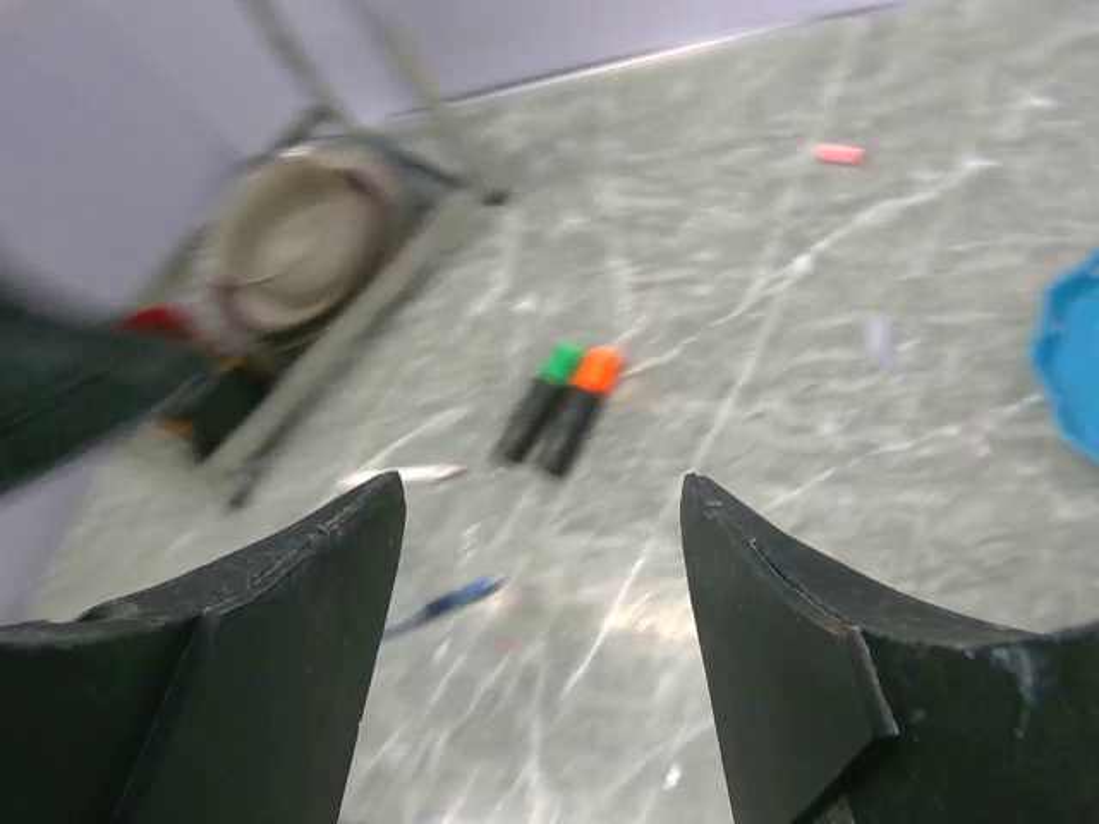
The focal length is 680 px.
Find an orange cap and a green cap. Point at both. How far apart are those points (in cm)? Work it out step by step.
Orange cap: at (596, 373), depth: about 51.4 cm
Green cap: at (558, 368), depth: about 53.0 cm
Gap across the image: about 2.9 cm
Depth gap = 53.0 - 51.4 = 1.6 cm
Total distance = sqrt(gap across the image^2 + depth gap^2) = sqrt(2.9^2 + 1.6^2) = 3.3 cm
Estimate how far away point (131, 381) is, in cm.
25.0
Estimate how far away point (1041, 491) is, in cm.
37.7
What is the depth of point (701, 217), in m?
0.567
